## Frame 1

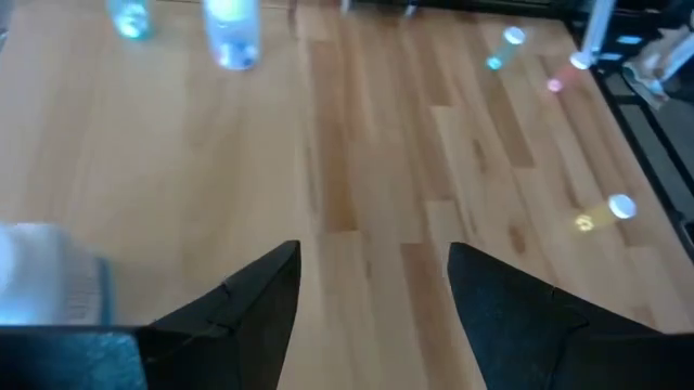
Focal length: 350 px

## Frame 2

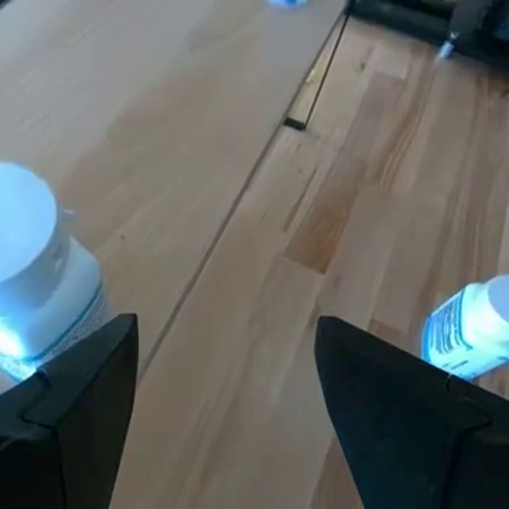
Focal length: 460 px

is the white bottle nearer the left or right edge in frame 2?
right
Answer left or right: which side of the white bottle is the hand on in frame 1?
right
